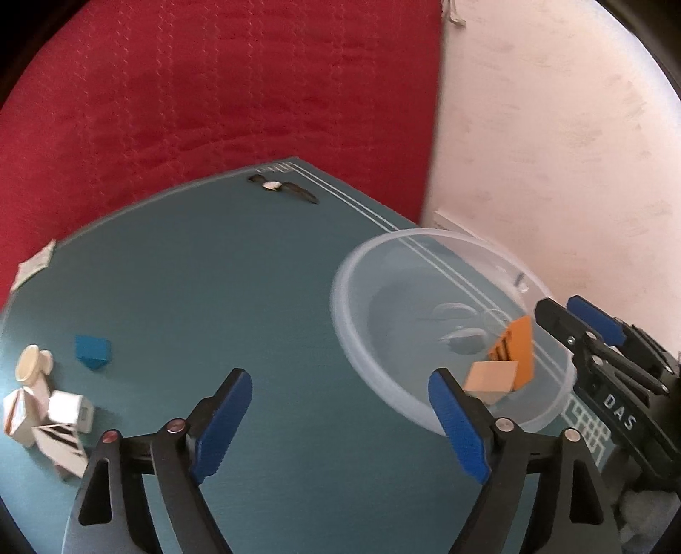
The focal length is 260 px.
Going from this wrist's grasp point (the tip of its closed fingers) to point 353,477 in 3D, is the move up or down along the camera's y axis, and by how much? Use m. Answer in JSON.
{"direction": "down", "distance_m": 0.078}

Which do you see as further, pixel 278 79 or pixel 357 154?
pixel 357 154

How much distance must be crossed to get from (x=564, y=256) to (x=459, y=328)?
1.946 ft

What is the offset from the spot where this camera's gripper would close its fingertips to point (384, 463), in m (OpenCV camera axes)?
(0.028, 0.072, 0.018)

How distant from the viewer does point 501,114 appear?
20.21 inches

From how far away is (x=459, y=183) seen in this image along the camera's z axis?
0.765m

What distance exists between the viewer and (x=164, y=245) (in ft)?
0.985

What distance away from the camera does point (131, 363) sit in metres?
0.177

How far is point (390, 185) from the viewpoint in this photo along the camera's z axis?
78.2cm

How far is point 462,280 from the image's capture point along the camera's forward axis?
0.916 ft

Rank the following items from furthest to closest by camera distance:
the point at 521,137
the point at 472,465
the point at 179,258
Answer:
the point at 521,137
the point at 179,258
the point at 472,465

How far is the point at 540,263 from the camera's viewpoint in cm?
60.3

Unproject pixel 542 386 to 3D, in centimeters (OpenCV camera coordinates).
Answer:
(16.8, 7.2, 16.6)

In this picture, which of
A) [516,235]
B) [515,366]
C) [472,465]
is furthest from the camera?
[516,235]

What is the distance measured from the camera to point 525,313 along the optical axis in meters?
0.240

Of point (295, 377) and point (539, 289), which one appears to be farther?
point (539, 289)

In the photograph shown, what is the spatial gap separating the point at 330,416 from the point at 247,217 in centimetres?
29.8

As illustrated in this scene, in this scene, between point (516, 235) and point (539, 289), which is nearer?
point (539, 289)

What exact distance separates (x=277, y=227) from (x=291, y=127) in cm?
36.9

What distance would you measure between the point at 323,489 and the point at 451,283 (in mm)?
237

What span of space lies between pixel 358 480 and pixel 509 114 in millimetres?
863

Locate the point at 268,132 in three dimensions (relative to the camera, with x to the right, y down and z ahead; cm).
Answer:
(-17.1, -38.9, 50.4)

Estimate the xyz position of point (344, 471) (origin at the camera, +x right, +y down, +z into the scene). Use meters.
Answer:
(0.002, 0.109, 0.143)

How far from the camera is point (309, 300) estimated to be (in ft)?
0.813

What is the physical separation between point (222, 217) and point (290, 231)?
0.120 metres

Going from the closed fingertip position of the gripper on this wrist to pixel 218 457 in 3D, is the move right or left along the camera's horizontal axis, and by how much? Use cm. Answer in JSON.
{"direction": "left", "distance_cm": 4.0}

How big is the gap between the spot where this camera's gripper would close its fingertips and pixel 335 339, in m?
0.088
